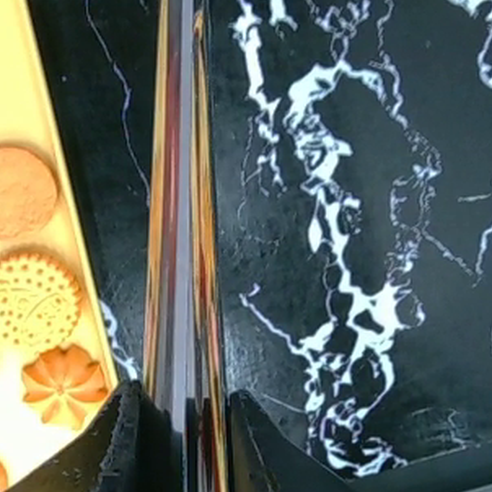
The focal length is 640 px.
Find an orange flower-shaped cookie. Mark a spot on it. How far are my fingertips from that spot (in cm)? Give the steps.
Where the fingertips would meet: at (187, 403), depth ~ 14.9 cm
Orange flower-shaped cookie: at (64, 382), depth ~ 31.1 cm
Forward = object depth - fingertip depth = 31.1 - 14.9 = 16.2 cm
Right of the fingertips ~ -6.2 cm
Down from the fingertips ~ 1.1 cm
Straight-line distance = sqrt(forward**2 + right**2 + down**2) = sqrt(16.2**2 + (-6.2)**2 + 1.1**2) = 17.4 cm
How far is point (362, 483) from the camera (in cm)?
35.7
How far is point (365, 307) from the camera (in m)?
0.325
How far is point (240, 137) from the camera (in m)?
0.295
